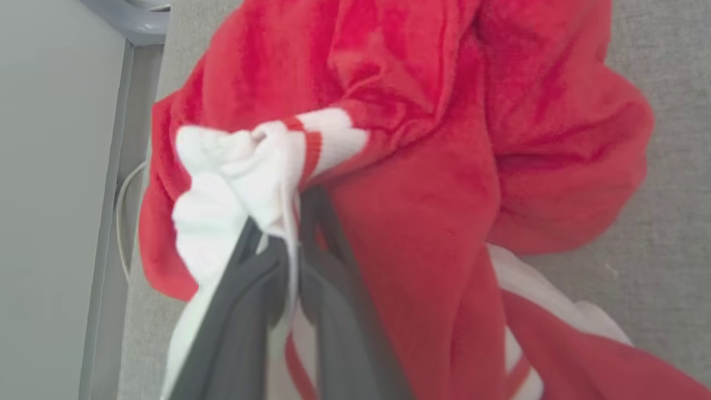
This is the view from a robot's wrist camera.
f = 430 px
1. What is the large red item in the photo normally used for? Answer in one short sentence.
It is normally worn as clothing.
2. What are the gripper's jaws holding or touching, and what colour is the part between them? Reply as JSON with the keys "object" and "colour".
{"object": "garment", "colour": "white"}
3. Find the distance between the point at 90,1 and the camera. Measure in mm. Answer in JSON.
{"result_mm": 535}
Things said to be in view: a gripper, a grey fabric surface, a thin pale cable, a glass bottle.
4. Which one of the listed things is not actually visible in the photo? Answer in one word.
Bottle
5. How far into the scene is the point at 699,201, counting from the camera? Measure in mm. Answer in JSON.
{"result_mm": 148}
